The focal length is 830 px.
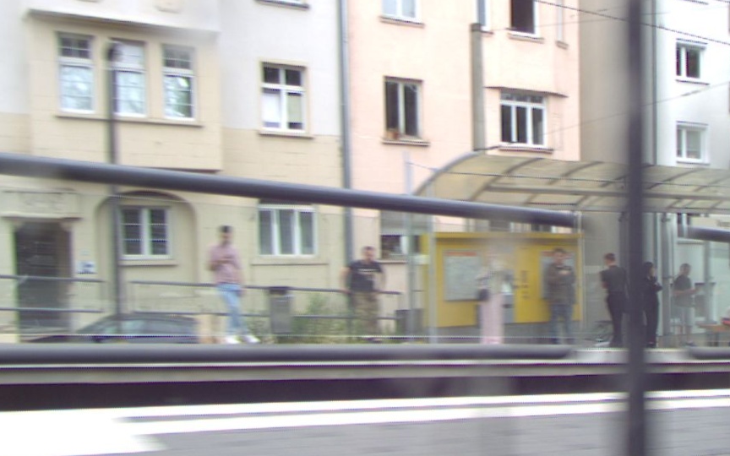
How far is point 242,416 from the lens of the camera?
3579 millimetres

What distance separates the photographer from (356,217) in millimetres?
24110

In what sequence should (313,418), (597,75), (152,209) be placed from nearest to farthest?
(597,75), (313,418), (152,209)

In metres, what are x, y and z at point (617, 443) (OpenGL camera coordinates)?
(0.84, -0.68, -2.64)

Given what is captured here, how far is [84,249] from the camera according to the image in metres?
21.2

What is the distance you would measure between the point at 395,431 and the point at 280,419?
1.70ft

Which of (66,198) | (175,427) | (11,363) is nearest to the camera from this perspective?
(175,427)

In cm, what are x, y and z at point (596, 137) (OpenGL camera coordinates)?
(77, 29, -276)

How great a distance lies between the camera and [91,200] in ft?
71.0

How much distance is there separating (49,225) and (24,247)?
2.62 m

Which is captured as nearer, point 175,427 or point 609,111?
point 609,111

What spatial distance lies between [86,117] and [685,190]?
1377cm

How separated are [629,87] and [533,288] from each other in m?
12.5

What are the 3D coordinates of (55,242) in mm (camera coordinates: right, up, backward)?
(-7942, -427, -22437)

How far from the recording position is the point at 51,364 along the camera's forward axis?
1000cm

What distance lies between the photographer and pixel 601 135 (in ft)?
9.12

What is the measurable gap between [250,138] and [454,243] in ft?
33.2

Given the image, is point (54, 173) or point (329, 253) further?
point (329, 253)

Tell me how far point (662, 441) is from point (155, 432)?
2.00 metres

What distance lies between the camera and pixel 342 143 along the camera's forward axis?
24017 mm

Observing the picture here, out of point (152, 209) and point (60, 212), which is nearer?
point (60, 212)

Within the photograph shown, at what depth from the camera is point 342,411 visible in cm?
383

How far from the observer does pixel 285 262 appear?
2320cm
